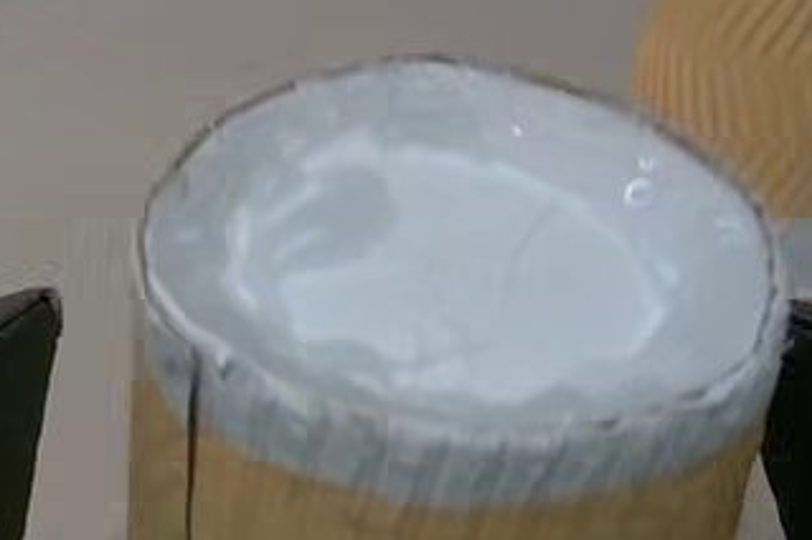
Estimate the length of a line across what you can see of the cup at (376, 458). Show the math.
Real size: about 4.8 cm
Edge pixels: (133, 447), (746, 476)
Size in pixels = sqrt((746 - 133)^2 + (476 - 447)^2) = 614 px
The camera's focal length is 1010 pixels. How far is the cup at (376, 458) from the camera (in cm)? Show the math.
Depth = focal length * real size / size in pixels = 1010 * 4.8 / 614 = 7.9 cm
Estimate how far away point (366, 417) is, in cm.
6.7
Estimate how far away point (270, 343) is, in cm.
7.3
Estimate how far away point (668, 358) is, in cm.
7.1
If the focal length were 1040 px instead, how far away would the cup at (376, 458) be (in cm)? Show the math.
Depth = focal length * real size / size in pixels = 1040 * 4.8 / 614 = 8.1 cm
